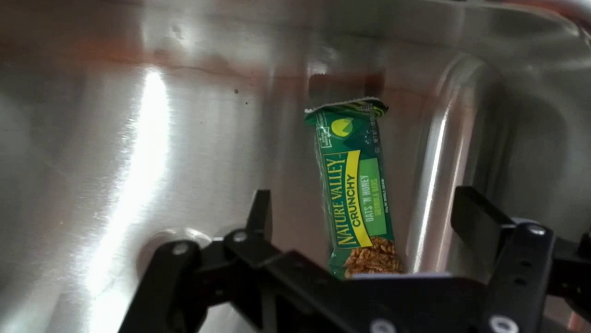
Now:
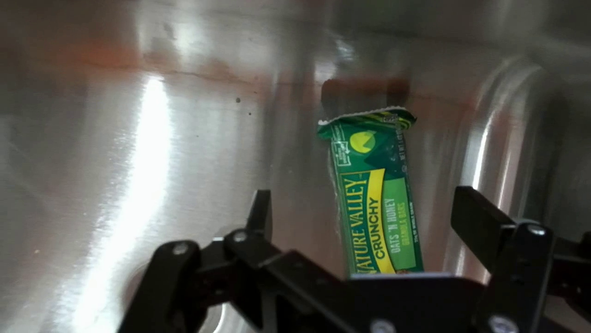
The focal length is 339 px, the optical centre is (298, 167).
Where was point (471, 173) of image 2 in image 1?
[433, 153]
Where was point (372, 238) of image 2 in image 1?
[349, 209]
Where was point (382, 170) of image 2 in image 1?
[358, 151]
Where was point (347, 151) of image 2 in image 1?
[328, 134]
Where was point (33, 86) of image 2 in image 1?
[56, 78]
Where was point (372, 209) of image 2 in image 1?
[349, 184]
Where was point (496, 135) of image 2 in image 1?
[452, 121]
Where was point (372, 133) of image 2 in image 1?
[350, 120]
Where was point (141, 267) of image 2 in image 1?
[151, 238]
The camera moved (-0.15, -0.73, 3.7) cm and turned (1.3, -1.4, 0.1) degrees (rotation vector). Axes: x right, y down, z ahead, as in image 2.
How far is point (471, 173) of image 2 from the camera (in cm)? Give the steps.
In image 1: (433, 153)
Lens distortion: small
Corrected for the turn = (433, 153) rotated by (-1.3, 1.4, -0.1) degrees = (443, 160)
Disparity in x = 443 − 471 = -28 px
Pixels from centre = 443 − 298 = 145 px
Depth = (focal length × move right − pixels from centre × move ahead) / disparity = (339 × (-0.15) − 145 × 3.7) / (-28) = (-50.85 − 536.5) / (-28) = -587.35 / (-28) = 21.0 cm
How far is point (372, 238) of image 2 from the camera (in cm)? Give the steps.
In image 1: (349, 209)
Lens distortion: small
Corrected for the turn = (349, 209) rotated by (-1.3, 1.4, -0.1) degrees = (358, 217)
Disparity in y = 217 − 238 = -21 px
Pixels from centre = 217 − 167 = 50 px
Depth = (focal length × move down − pixels from centre × move ahead) / disparity = (339 × (-0.73) − 50 × 3.7) / (-21) = (-247.47 − 185) / (-21) = -432.47 / (-21) = 20.6 cm
